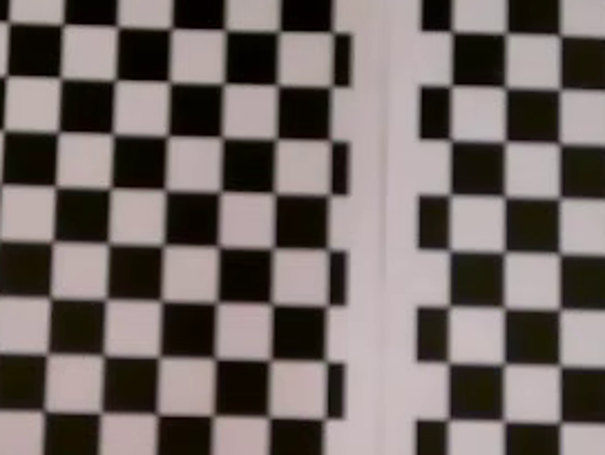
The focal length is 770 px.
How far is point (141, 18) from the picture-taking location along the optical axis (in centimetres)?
9.3

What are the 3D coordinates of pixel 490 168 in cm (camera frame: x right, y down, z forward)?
(2.3, -0.7, 9.6)

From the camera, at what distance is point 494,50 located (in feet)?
0.317

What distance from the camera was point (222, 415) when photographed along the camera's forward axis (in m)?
0.091

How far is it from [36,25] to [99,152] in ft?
0.055

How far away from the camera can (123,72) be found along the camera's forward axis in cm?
9.2

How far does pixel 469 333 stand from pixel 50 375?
0.165 feet

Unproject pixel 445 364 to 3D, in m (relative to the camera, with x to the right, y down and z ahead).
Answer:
(0.017, 0.017, 0.094)

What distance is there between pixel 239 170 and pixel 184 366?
0.080 feet

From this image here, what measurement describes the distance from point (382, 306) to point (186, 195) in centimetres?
2.7

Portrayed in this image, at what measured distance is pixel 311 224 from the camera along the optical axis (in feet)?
0.307

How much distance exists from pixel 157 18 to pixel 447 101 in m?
0.036

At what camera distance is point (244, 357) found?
92 millimetres

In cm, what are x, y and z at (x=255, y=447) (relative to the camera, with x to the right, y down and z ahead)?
(-0.6, 2.6, 9.1)

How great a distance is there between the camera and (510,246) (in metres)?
0.096

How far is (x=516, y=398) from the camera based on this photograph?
0.095 metres

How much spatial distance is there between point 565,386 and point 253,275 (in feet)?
0.131

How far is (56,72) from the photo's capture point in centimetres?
9.1
